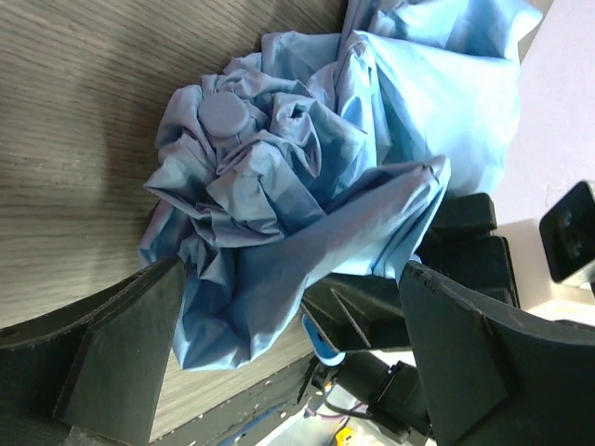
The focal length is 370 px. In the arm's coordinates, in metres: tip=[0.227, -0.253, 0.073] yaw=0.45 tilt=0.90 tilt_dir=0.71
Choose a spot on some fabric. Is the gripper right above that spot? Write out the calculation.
Fabric: pixel (385, 116)
Where the gripper would land: (193, 212)
Error right in the picture ≈ 0.093 m
Error up in the picture ≈ 0.033 m
Picture right, in the arm's axes = (cos(yaw), sin(yaw)) = (cos(0.45), sin(0.45)) = (0.900, 0.435)
Picture up, in the arm's axes = (-sin(yaw), cos(yaw)) = (-0.435, 0.900)
Move = error right * picture right + error up * picture up = 0.093 * (0.900, 0.435) + 0.033 * (-0.435, 0.900) = (0.069, 0.070) m
Goal = tip + move = (0.227, -0.253) + (0.069, 0.070) = (0.296, -0.183) m
Distance to move = sqrt(0.069^2 + 0.070^2) = 0.098 m
Lined up (within 0.02 m)? 0.098 >= 0.02, so no
